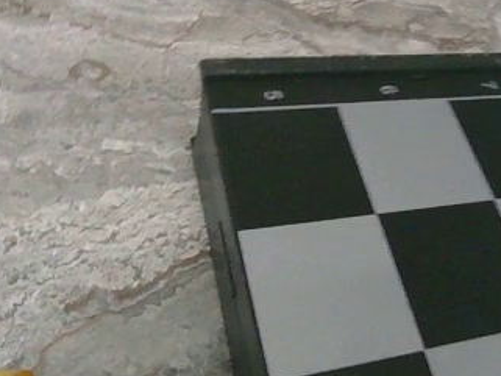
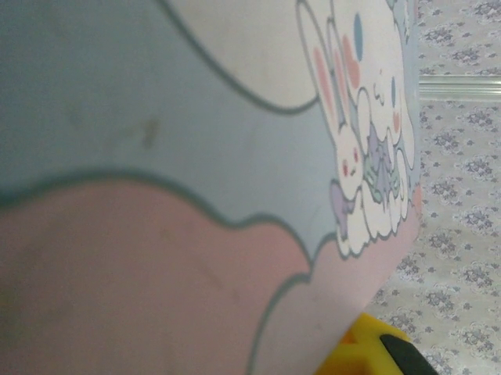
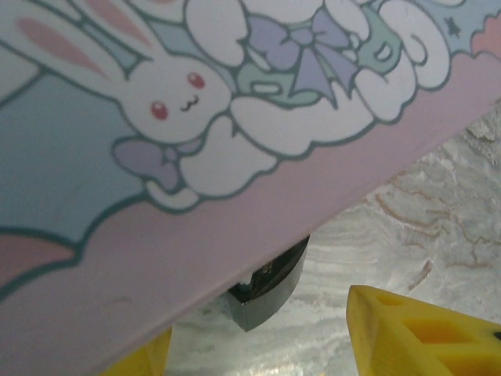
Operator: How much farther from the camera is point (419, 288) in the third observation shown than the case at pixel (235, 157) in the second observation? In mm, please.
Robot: 101 mm.
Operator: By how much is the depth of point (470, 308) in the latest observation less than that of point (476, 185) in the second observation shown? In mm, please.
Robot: 469 mm.
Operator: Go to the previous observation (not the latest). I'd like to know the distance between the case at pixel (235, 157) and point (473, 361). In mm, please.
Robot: 724 mm.
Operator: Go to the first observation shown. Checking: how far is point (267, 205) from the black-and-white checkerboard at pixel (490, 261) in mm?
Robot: 65 mm.
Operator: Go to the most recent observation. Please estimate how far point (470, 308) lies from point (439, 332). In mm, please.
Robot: 138 mm.
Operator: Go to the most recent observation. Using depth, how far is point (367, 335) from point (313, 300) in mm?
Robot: 52 mm.
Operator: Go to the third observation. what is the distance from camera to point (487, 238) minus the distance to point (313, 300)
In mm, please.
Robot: 67 mm.
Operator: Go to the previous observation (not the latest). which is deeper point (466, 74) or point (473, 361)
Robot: Point (466, 74).
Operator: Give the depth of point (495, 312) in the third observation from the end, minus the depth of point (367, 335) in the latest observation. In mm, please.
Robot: 81 mm.
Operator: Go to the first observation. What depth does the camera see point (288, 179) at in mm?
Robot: 172 mm.
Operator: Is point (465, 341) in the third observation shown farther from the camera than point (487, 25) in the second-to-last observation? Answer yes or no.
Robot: No.
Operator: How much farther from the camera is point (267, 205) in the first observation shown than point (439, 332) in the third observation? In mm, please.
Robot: 97 mm.
